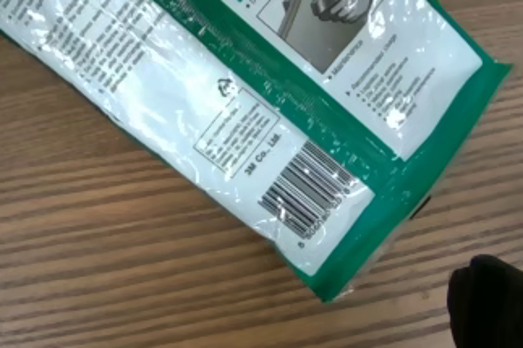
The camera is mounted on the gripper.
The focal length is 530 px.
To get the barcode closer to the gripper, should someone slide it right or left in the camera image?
left

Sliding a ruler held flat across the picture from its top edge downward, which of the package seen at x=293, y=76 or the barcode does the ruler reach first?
the package

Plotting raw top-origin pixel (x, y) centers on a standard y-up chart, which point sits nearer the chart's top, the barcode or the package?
the barcode

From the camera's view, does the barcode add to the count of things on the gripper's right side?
yes

